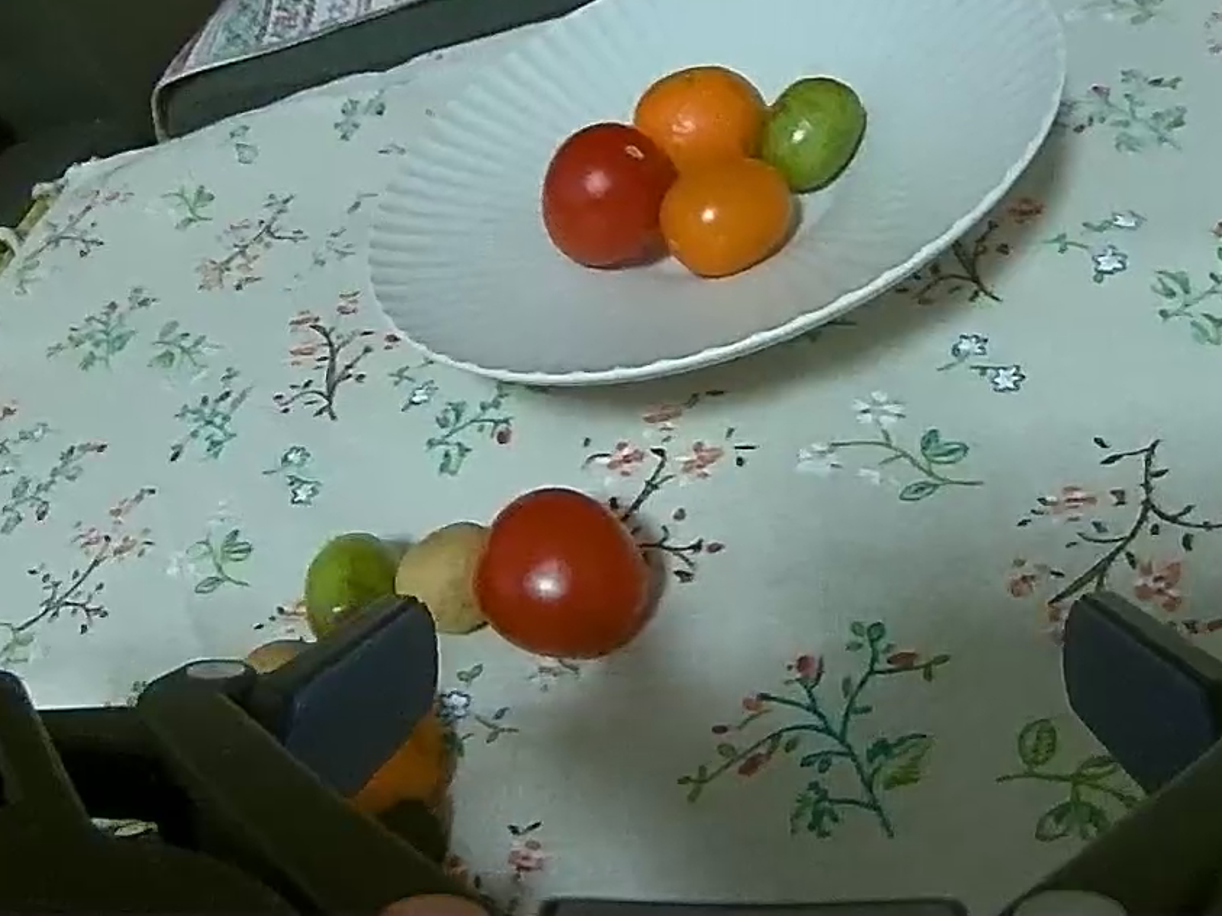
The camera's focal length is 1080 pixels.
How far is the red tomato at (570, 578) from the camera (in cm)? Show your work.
Real size ≈ 3.7 cm
Opposite edges: (484, 549), (648, 604)
Size in pixels = √((648 − 484)² + (604 − 549)²) = 173 px
Distance from the camera = focal length × real size ÷ size in pixels = 1080 × 3.7 ÷ 173 = 23.1 cm
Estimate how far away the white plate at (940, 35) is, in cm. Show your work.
Real size ≈ 20.4 cm
Opposite edges: (386, 313), (1047, 2)
Size in pixels = √((1047 − 386)² + (313 − 2)²) = 731 px
Distance from the camera = focal length × real size ÷ size in pixels = 1080 × 20.4 ÷ 731 = 30.1 cm
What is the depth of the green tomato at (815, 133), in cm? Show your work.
Real size ≈ 2.8 cm
Opposite edges: (780, 97), (847, 165)
Size in pixels = √((847 − 780)² + (165 − 97)²) = 95 px
Distance from the camera = focal length × real size ÷ size in pixels = 1080 × 2.8 ÷ 95 = 31.8 cm
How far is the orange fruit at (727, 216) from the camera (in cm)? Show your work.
Real size ≈ 3.7 cm
Opposite edges: (664, 238), (792, 195)
Size in pixels = √((792 − 664)² + (238 − 195)²) = 135 px
Distance from the camera = focal length × real size ÷ size in pixels = 1080 × 3.7 ÷ 135 = 29.6 cm
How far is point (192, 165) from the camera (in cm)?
44.1
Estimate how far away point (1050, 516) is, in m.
0.223
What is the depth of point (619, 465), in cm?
26.7
